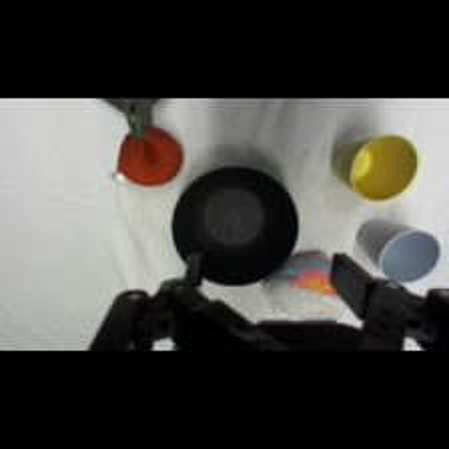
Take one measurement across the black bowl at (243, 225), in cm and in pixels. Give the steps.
Real span ≈ 16.9 cm
Edges: (192, 183), (276, 267)
Span in pixels = sqrt((276 - 192)^2 + (267 - 183)^2) = 119 px
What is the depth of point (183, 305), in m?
0.10
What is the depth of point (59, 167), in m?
0.37
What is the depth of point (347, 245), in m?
0.41
